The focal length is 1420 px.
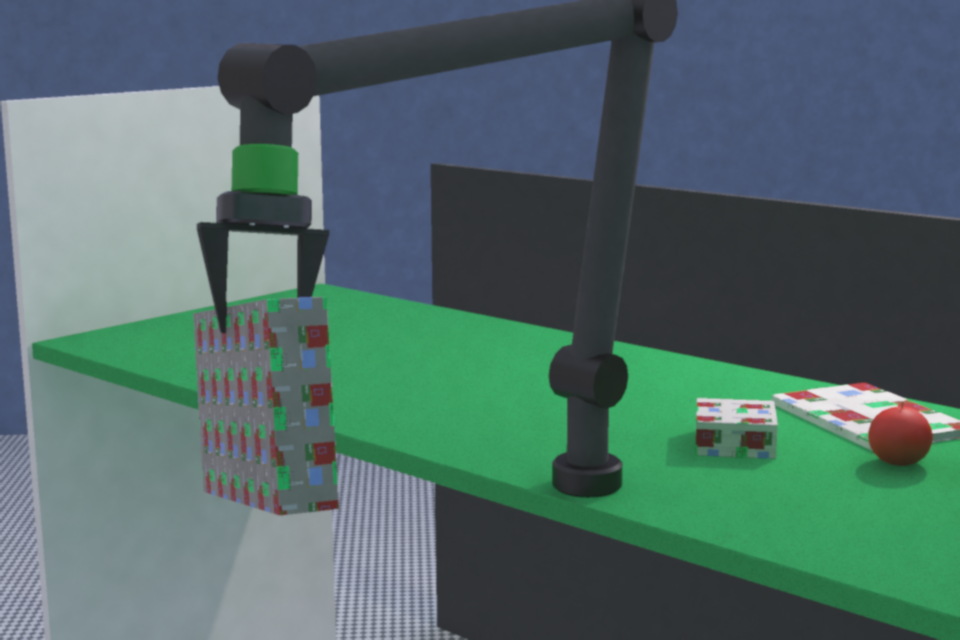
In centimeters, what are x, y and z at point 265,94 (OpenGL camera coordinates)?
(-20.4, 21.4, -134.9)

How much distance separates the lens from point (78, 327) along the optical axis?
2585mm

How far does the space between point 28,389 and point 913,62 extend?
3814 millimetres

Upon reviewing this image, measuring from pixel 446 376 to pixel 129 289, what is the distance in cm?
72.0

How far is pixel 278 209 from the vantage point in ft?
4.47

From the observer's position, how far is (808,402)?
208.5 cm

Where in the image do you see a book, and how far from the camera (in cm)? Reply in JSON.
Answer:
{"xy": [857, 410], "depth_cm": 204.4}

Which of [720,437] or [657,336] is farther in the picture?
[657,336]

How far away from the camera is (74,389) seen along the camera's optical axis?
2.60 metres

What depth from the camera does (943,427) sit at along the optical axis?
6.442 feet

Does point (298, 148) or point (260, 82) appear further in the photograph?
point (298, 148)

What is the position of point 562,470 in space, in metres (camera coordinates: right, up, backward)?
(0.101, -0.185, -1.744)

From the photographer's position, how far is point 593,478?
68.15 inches

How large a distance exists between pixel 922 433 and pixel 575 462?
0.45 m

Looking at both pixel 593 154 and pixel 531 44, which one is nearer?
pixel 531 44

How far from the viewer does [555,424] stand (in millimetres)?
2032

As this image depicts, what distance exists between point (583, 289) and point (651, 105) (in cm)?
354.0

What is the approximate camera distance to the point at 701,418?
1.90 m
